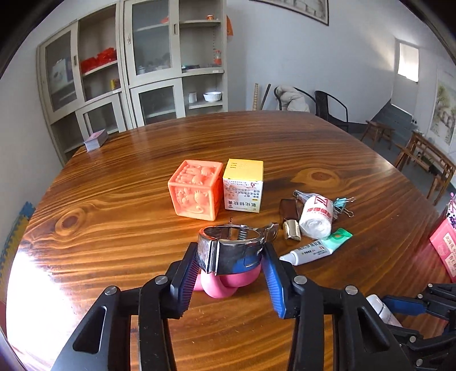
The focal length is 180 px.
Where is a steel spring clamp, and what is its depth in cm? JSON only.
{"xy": [231, 251], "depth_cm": 9.7}
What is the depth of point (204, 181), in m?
0.189
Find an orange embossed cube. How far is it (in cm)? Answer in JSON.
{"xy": [197, 190], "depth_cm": 18.6}
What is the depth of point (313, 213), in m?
0.173
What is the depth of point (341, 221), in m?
0.207
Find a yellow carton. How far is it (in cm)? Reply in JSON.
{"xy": [244, 185], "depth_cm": 19.0}
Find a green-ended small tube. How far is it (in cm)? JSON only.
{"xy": [316, 250], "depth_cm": 16.7}
